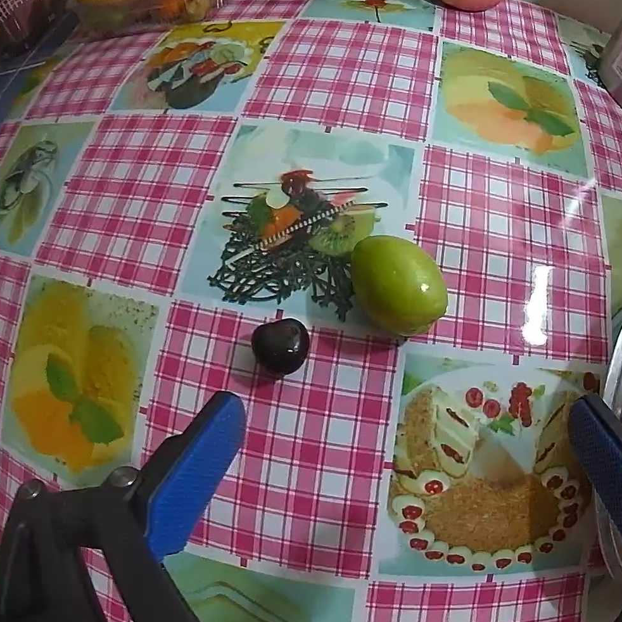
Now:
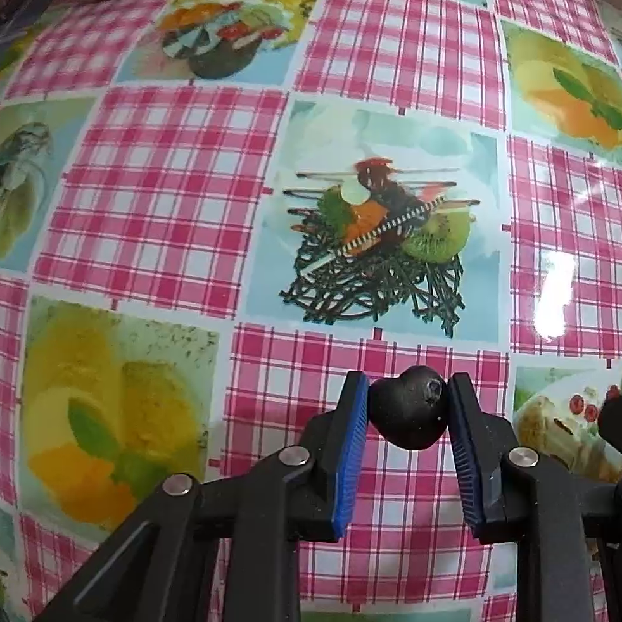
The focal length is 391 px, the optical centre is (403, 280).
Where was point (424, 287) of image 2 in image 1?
[324, 277]
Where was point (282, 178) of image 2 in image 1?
[222, 187]
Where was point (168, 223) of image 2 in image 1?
[135, 222]
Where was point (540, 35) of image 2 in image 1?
[483, 53]
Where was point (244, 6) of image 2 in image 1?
[215, 45]
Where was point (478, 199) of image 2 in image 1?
[386, 202]
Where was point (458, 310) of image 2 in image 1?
[353, 298]
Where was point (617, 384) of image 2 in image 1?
[525, 381]
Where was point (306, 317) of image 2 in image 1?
[225, 298]
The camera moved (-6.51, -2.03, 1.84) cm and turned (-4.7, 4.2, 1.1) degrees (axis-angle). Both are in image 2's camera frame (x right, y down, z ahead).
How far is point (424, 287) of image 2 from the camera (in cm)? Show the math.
Match in image 1: (324, 277)
Lens distortion: small
Corrected for the turn = (324, 277) rotated by (4.7, -4.2, -1.1) degrees = (293, 246)
Parallax in x = 293 - 424 = -131 px
Pixels from centre = 293 - 403 = -110 px
Depth = (focal length * move right - pixels from centre * move ahead) / parallax = (391 * (-6.51) - (-110) * 1.84) / (-131) = (-2545.41 - (-202.4)) / (-131) = -2343.01 / (-131) = 17.9 cm
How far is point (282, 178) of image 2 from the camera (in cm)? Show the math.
Match in image 1: (222, 187)
Lens distortion: too large to triangulate
Depth by eye ~ 17.7 cm
